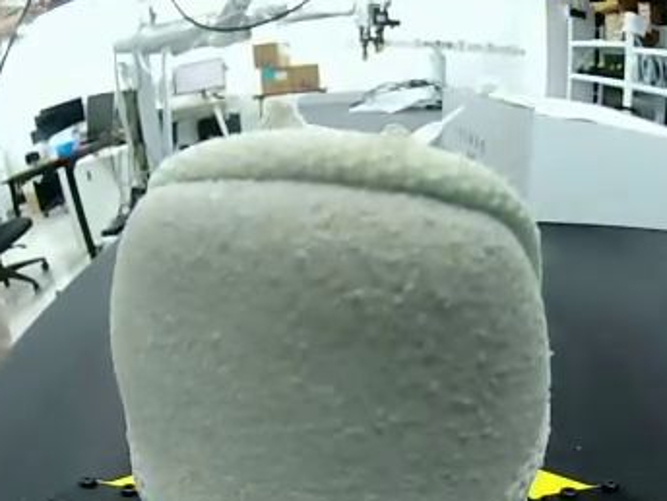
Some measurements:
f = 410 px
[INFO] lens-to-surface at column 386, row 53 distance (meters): 3.72
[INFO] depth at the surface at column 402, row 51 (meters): 3.70
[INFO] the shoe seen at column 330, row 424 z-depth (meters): 0.05
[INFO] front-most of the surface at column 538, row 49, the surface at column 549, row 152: surface at column 549, row 152
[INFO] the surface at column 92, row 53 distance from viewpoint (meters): 3.68
